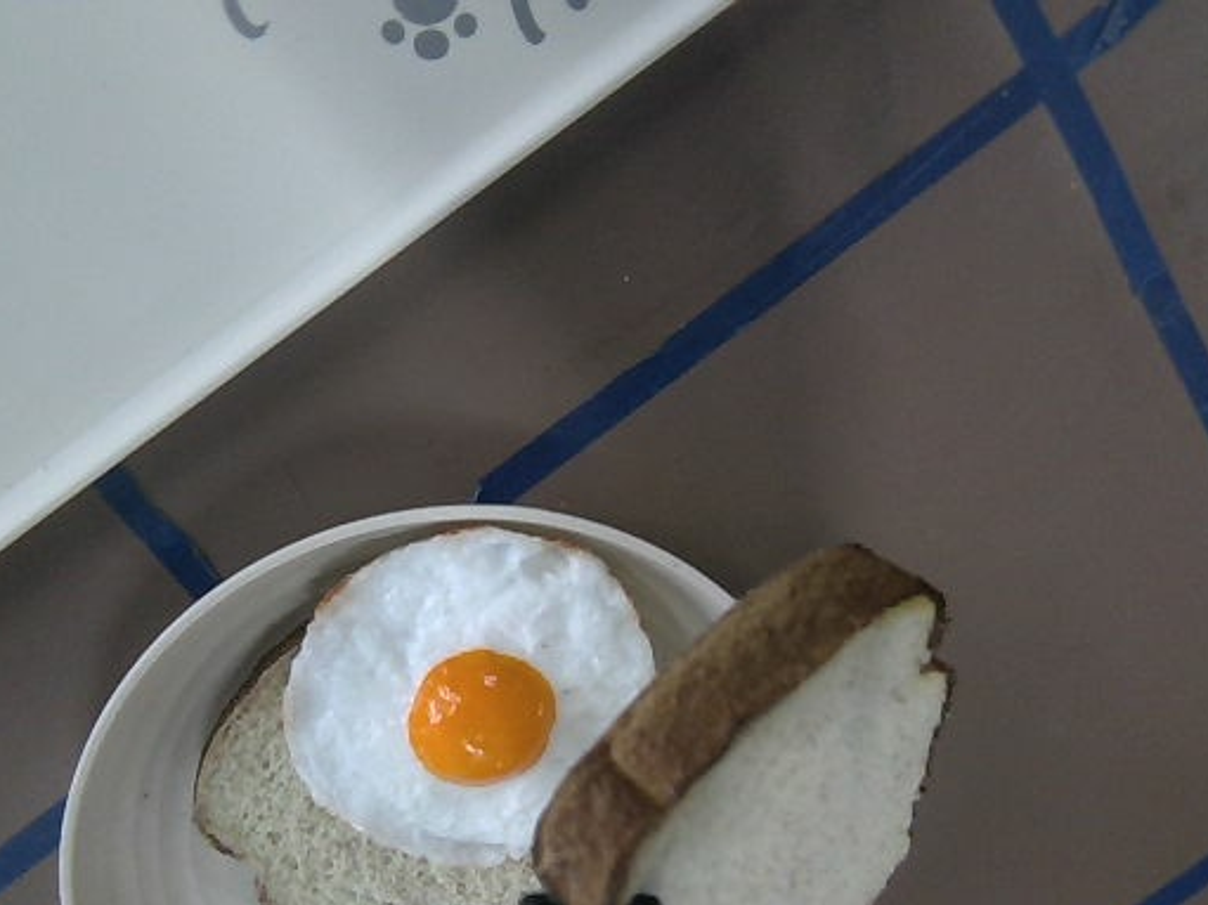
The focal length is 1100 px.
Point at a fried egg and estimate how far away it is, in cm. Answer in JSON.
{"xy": [483, 712], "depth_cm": 26.1}
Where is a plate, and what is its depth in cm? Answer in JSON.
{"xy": [128, 877], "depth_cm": 28.0}
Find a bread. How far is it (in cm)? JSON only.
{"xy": [764, 783], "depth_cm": 16.3}
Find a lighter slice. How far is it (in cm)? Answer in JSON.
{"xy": [317, 828], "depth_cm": 27.9}
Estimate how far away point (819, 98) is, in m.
0.262
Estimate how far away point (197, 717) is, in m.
0.276
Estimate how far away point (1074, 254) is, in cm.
28.1
